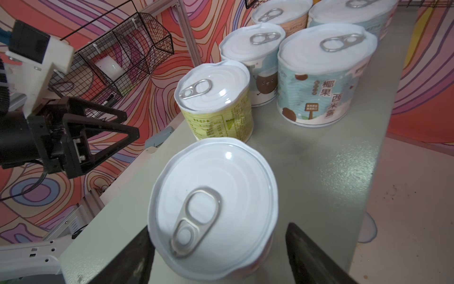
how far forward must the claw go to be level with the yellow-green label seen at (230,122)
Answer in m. 0.083 m in the pointing direction.
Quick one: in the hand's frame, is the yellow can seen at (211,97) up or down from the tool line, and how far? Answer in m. Move 0.056 m up.
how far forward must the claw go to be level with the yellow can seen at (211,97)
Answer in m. 0.087 m in the pointing direction.
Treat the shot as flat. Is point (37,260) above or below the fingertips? In the shot, point (37,260) is below the fingertips.
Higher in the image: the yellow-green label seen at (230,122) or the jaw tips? The yellow-green label seen at (230,122) is higher in the image.
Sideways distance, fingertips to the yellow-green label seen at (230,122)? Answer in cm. Looks like 1.5 cm right.
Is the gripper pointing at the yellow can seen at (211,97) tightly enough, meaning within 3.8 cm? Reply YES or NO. NO
